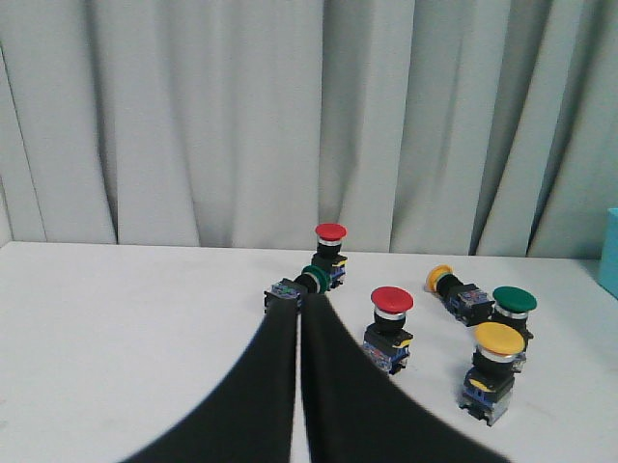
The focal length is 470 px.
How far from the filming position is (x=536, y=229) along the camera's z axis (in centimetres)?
70.6

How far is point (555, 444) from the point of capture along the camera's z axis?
1.241 ft

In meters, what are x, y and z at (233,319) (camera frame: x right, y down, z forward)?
(-0.084, 0.121, 0.522)

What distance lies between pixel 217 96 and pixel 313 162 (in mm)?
150

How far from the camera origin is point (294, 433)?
37.5cm

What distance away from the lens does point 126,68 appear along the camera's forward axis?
0.580 meters

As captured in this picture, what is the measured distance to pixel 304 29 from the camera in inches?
22.21

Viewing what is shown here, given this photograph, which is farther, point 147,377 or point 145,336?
point 145,336

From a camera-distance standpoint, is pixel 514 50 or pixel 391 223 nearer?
pixel 514 50

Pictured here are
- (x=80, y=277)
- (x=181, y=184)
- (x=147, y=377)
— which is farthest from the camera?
(x=181, y=184)

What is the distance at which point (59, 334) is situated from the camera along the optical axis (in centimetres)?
48.6

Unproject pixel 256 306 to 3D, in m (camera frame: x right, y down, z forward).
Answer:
(-0.061, 0.111, 0.547)

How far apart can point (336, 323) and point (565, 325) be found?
53.6 cm

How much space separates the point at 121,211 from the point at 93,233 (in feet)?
0.190

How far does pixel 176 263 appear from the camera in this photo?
2.081ft

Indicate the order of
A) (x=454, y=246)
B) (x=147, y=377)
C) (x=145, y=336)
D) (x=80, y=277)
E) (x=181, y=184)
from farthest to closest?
(x=454, y=246), (x=181, y=184), (x=80, y=277), (x=145, y=336), (x=147, y=377)

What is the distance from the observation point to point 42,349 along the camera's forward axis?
46.3 cm

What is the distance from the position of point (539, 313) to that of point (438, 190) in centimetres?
19.7

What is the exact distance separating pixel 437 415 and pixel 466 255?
1.153 feet

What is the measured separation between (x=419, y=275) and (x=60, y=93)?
0.513 metres

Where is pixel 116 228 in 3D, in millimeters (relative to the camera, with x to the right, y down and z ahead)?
(-275, 26, 679)

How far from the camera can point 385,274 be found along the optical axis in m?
0.636
